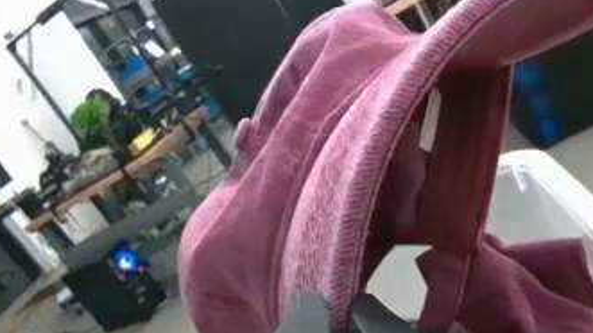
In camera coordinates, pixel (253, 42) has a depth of 4.75 m.
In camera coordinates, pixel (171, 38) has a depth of 4.82 m.
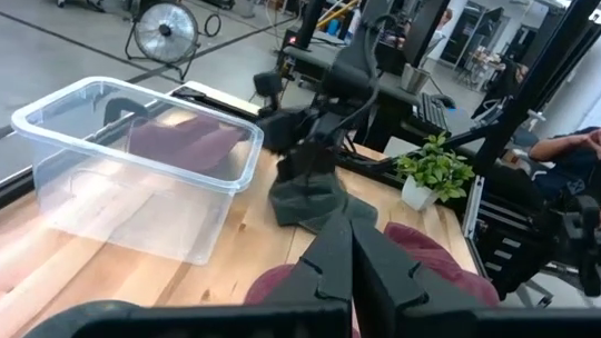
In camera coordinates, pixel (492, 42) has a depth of 3.92 m.
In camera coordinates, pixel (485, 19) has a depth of 3.89 m.
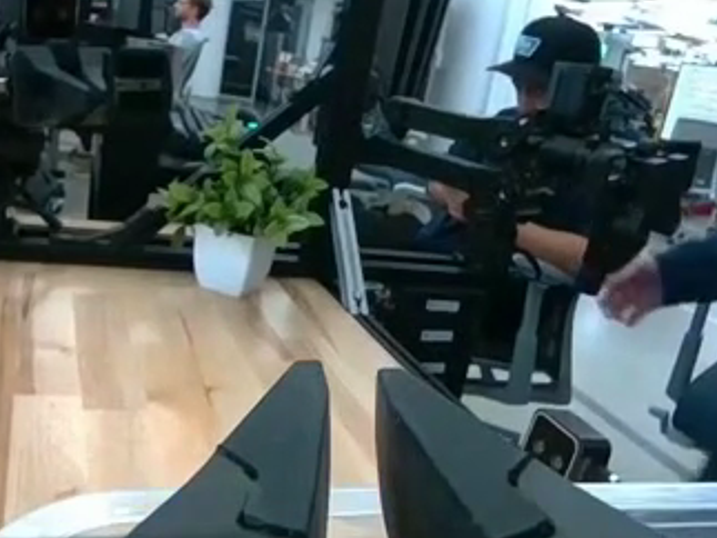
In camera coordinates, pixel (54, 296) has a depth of 0.58 m.
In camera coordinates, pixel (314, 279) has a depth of 0.74 m.
